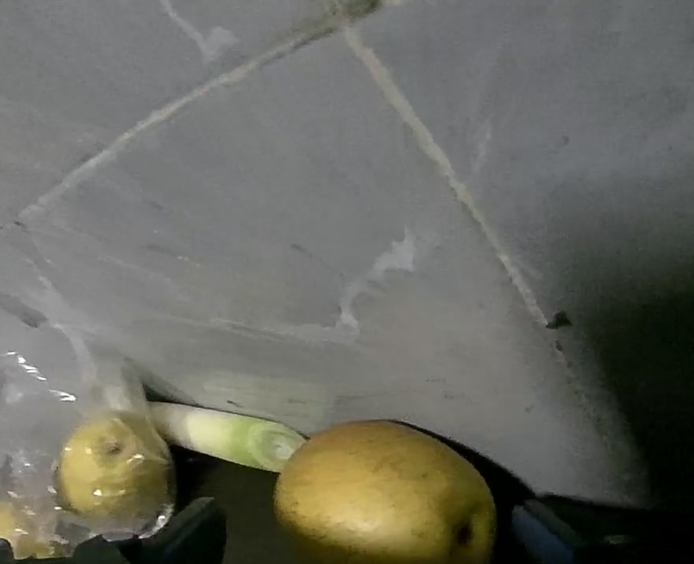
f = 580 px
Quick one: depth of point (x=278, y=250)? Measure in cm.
11 centimeters or so.

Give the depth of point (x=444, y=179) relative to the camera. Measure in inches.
Roughly 3 inches.

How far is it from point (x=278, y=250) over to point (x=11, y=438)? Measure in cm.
That's roughly 20 centimeters.

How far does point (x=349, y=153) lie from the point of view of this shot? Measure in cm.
I'd estimate 8 centimeters.

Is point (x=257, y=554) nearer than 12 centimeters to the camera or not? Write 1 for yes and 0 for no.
0

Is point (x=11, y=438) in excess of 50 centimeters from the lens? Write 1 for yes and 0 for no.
0

